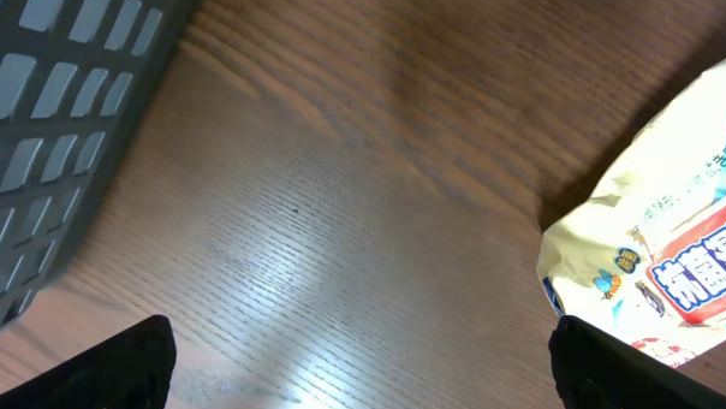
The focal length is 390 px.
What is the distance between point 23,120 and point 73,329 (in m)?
0.202

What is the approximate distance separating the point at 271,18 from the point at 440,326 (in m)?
0.231

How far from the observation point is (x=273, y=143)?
255 millimetres

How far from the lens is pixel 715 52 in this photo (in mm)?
233

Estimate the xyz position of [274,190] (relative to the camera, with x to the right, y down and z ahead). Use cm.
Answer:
(-5.9, -0.9, 26.0)

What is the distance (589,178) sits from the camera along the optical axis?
24.9 cm

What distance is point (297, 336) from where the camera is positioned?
27.7 centimetres

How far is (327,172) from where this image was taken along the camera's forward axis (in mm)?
257

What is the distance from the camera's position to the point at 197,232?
0.880 feet

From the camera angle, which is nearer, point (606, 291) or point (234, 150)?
point (606, 291)

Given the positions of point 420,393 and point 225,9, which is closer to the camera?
point 225,9

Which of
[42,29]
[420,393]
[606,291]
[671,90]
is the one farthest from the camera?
[420,393]

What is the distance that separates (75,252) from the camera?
10.75 inches

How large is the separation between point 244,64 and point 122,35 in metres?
0.079

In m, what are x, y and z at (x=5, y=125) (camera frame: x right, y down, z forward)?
(-0.133, -0.029, 0.142)

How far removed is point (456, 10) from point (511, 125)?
0.078m

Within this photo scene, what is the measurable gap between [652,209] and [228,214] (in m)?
0.258

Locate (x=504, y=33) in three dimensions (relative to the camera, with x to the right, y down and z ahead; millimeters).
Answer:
(86, -105, 237)

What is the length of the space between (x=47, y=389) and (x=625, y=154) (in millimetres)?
267

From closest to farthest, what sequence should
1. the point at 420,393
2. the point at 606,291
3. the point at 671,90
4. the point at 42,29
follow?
1. the point at 42,29
2. the point at 606,291
3. the point at 671,90
4. the point at 420,393

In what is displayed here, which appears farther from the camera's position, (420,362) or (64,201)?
(420,362)

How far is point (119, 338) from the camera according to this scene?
7.8 cm

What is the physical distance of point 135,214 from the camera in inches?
10.57
